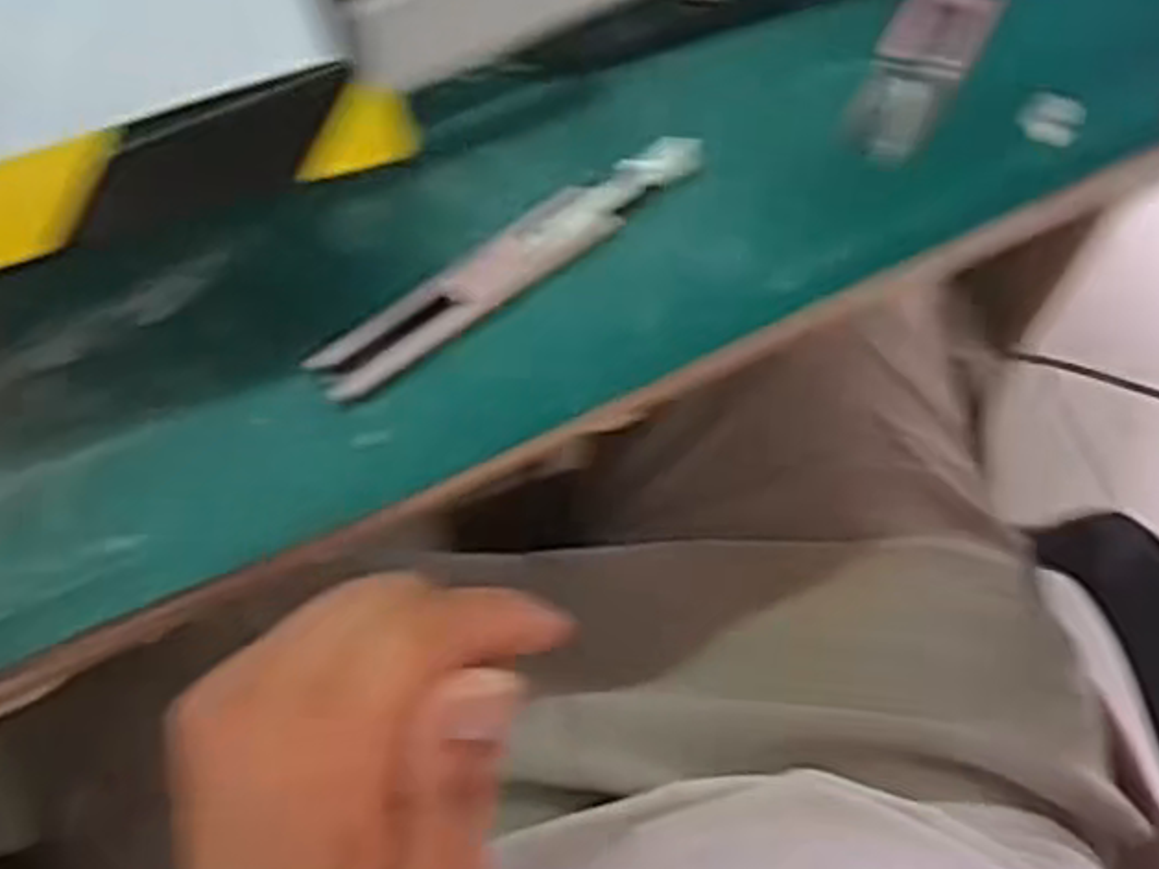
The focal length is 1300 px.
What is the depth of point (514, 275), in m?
0.414
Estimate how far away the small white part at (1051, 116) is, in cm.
44.9
